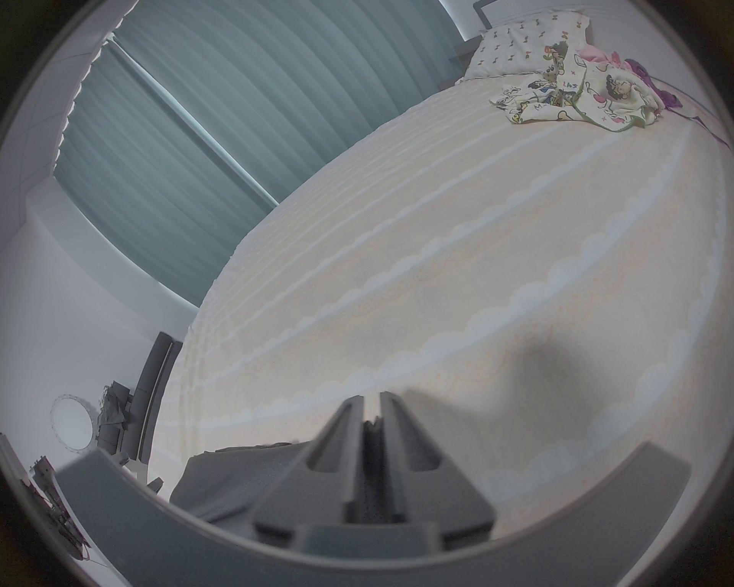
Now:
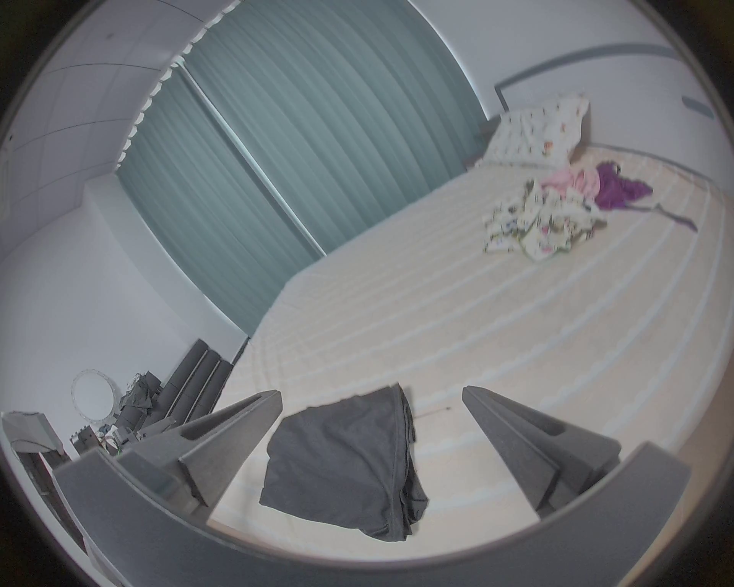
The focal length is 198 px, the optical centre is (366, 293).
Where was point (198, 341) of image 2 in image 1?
[160, 334]
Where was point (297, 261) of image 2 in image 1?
[250, 220]
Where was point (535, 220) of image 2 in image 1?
[583, 85]
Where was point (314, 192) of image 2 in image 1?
[259, 133]
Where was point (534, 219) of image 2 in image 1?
[581, 83]
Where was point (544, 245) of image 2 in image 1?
[609, 114]
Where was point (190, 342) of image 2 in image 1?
[153, 338]
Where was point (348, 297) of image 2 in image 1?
[293, 235]
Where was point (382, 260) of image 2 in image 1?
[344, 178]
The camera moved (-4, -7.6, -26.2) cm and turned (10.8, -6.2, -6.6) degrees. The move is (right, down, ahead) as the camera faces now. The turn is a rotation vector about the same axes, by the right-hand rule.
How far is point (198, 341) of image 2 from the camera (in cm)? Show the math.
Match in image 1: (160, 334)
Lens distortion: too large to triangulate
Depth ≈ 173.3 cm
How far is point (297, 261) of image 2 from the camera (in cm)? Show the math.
Match in image 1: (250, 220)
Lens distortion: too large to triangulate
Depth ≈ 179.8 cm
